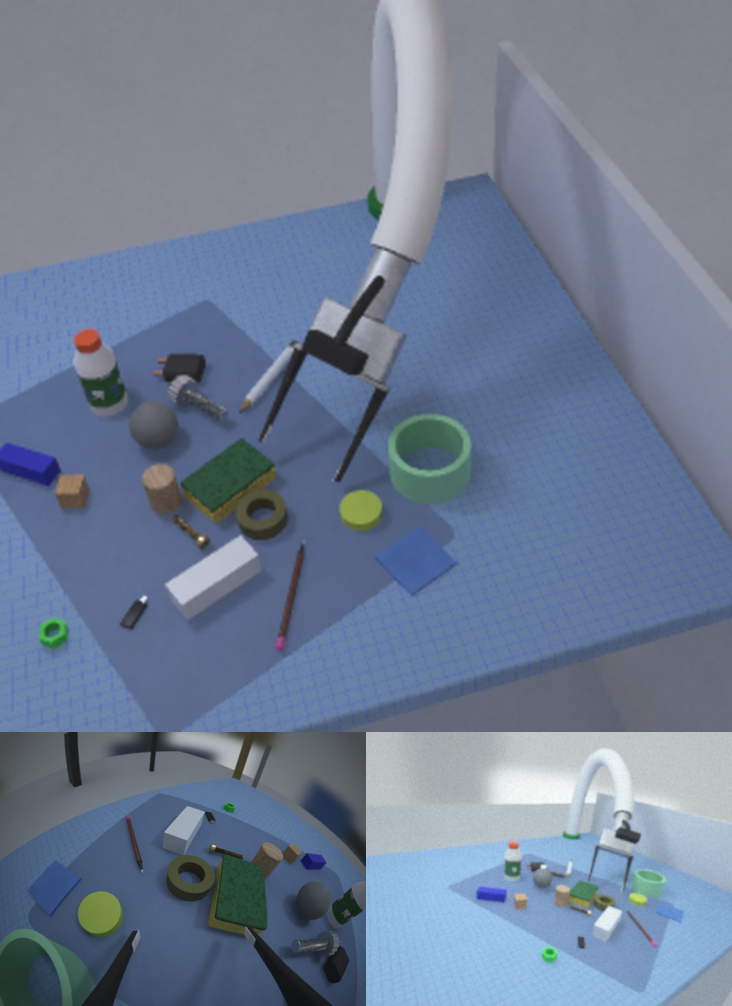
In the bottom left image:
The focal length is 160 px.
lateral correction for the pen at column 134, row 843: left
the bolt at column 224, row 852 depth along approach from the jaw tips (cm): 11.0
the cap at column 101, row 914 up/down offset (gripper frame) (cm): up 1.2
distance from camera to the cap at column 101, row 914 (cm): 13.4
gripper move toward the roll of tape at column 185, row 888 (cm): left 0.7, up 3.1, forward 4.1
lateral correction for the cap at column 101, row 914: left
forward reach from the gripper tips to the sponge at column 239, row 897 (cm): 3.2
